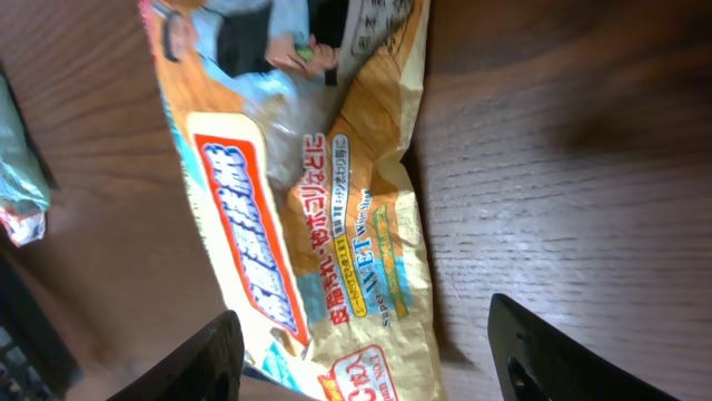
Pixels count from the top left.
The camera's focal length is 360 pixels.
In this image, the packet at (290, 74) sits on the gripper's left.
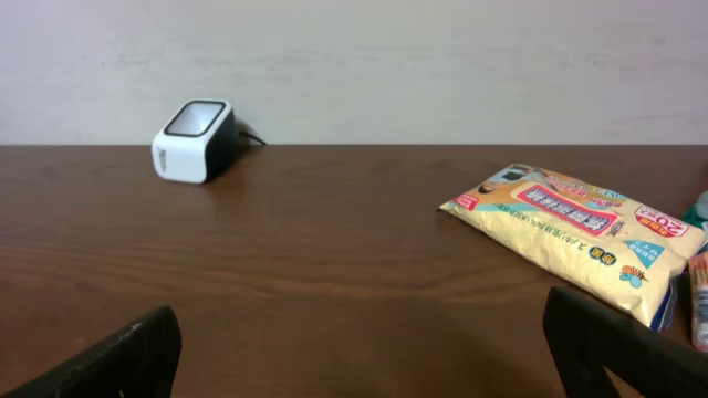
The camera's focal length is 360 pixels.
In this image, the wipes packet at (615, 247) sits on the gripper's right.
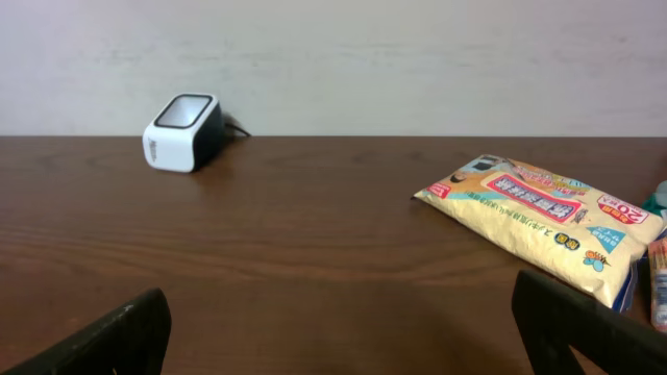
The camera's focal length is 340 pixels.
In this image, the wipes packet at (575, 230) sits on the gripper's right.
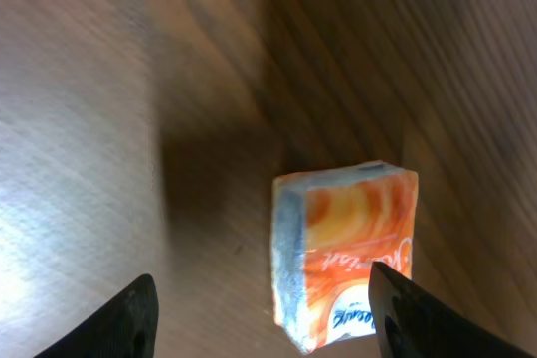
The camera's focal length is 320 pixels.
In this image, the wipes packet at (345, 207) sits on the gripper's right.
